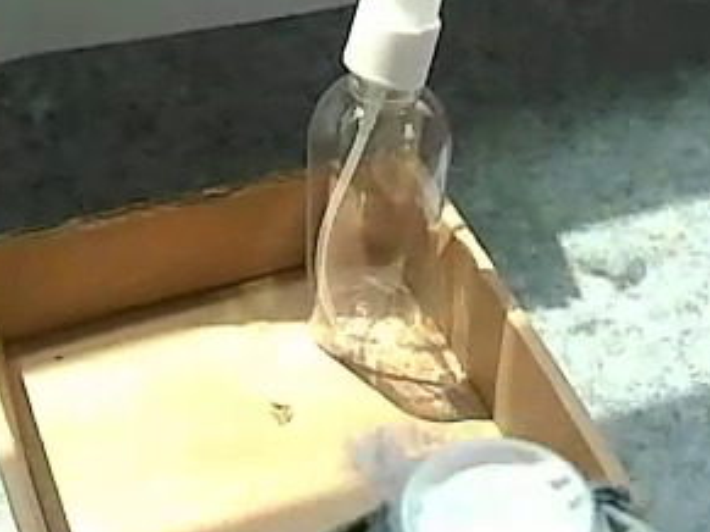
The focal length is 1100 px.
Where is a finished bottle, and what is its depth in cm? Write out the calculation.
Position in the image: (379, 213)
Opposite edges: (309, 166), (451, 160)
Size in pixels = sqrt((451 - 309)^2 + (166 - 160)^2) = 142 px
Physical size: about 4.1 cm
Depth = focal length * physical size / size in pixels = 1100 * 4.1 / 142 = 31.8 cm
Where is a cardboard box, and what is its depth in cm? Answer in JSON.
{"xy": [179, 460], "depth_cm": 33.4}
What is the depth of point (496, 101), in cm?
45.8
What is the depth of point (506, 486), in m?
0.128
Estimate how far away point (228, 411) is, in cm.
34.7
